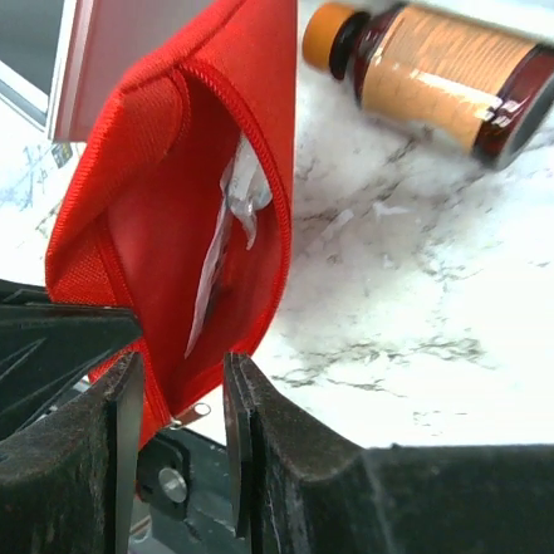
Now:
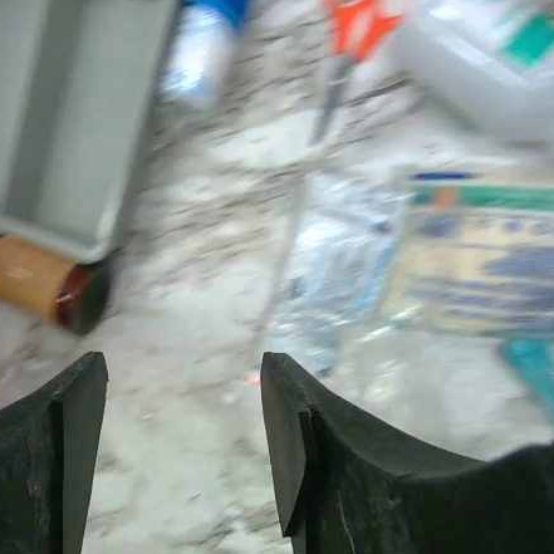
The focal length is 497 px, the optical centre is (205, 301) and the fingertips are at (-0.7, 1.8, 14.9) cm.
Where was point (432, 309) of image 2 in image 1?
out of view
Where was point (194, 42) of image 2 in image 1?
out of view
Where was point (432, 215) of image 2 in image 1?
out of view
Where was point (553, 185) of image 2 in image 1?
out of view
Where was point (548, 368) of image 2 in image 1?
out of view
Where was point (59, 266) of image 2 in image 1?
[502, 52]
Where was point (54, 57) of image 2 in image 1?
out of view
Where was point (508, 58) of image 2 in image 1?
out of view
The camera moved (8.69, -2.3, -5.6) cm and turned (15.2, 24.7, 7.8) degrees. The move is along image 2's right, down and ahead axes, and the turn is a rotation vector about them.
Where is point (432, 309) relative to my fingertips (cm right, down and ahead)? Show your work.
In image 1: out of view, so can't triangulate
Depth by eye ≈ 24.1 cm
Right of the camera = (x - centre x) * depth / focal length = (432 - 205) * 24.1 / 497 = 11.0 cm
Down from the camera = (y - centre y) * depth / focal length = (309 - 301) * 24.1 / 497 = 0.4 cm
Offset = (right, down, depth) - fingertips = (11.0, 0.4, 24.1) - (-0.7, 1.8, 14.9) = (11.7, -1.4, 9.2) cm
Between the fingers? no
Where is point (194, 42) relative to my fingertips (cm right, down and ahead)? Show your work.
In image 1: out of view, so can't triangulate
Depth by eye ≈ 23.4 cm
Right of the camera = (x - centre x) * depth / focal length = (194 - 205) * 23.4 / 497 = -0.5 cm
Down from the camera = (y - centre y) * depth / focal length = (42 - 301) * 23.4 / 497 = -12.2 cm
Offset = (right, down, depth) - fingertips = (-0.5, -12.2, 23.4) - (-0.7, 1.8, 14.9) = (0.2, -14.0, 8.5) cm
Between the fingers? no
